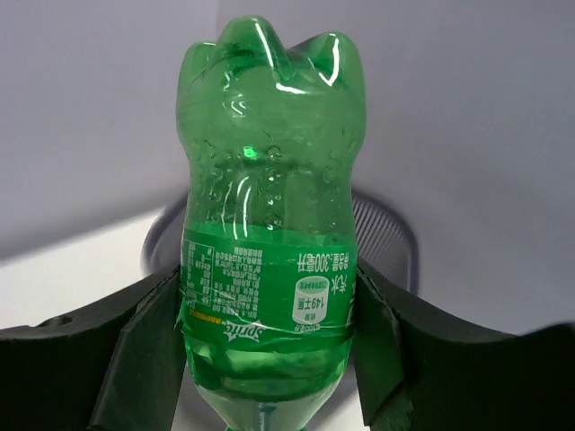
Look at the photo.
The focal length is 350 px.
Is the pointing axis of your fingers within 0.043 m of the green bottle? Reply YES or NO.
NO

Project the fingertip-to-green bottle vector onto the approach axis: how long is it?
0.007 m in the pointing direction.

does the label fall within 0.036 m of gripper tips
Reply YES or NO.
NO

